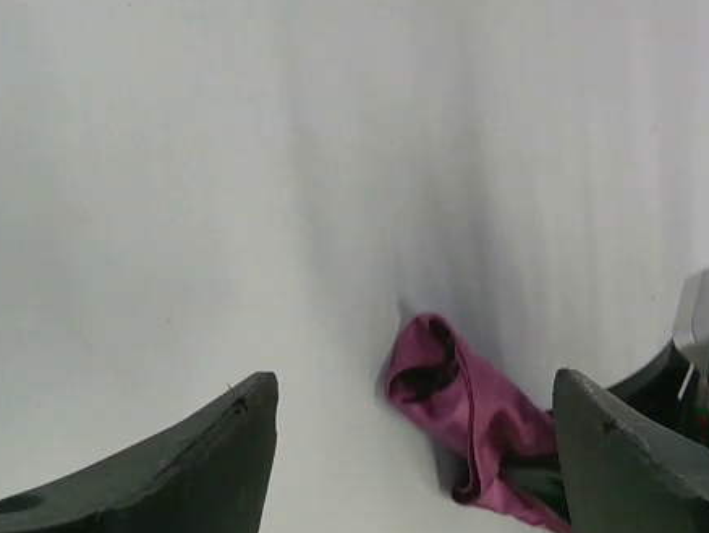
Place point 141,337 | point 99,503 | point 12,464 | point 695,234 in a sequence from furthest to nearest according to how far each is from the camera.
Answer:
point 695,234
point 141,337
point 12,464
point 99,503

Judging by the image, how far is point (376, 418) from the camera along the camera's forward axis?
28.5cm

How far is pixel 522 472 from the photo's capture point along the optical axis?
312mm

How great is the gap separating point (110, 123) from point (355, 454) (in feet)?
0.535

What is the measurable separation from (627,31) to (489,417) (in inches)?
12.49

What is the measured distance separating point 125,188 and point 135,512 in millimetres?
149

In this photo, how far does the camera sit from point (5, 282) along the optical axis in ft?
0.609

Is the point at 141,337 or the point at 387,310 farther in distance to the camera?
the point at 387,310

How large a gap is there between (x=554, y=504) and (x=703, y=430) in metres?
0.099

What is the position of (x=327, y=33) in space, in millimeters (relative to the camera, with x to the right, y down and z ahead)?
(-10, -94, 263)

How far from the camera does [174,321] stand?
0.718 feet

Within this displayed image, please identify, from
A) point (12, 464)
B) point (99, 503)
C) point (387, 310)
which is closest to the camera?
point (99, 503)

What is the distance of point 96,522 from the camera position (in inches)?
2.69

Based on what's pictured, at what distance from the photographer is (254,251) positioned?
240 mm

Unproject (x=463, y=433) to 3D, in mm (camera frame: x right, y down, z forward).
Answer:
(51, 78, 287)

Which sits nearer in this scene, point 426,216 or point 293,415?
point 293,415

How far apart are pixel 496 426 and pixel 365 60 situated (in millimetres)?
184

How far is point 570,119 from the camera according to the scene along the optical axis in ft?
1.308

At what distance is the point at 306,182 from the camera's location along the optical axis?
0.256 meters

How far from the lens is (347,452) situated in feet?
0.893

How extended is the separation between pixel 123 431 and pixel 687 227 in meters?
0.521

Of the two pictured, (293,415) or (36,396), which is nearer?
(36,396)

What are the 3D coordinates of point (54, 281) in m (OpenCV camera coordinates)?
(-0.088, 0.005, 0.194)
